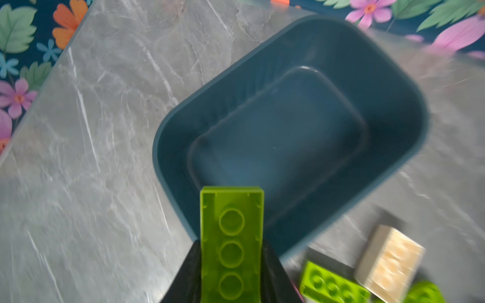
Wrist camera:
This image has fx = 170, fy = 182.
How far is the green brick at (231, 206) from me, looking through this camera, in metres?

Somewhere near 0.082 metres.

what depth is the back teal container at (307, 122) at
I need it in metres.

Somewhere near 0.219 metres.

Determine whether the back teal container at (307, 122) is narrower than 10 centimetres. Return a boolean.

false

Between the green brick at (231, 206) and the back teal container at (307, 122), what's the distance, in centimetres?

Just about 17.8 centimetres.

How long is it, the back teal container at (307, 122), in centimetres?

24.1 centimetres.

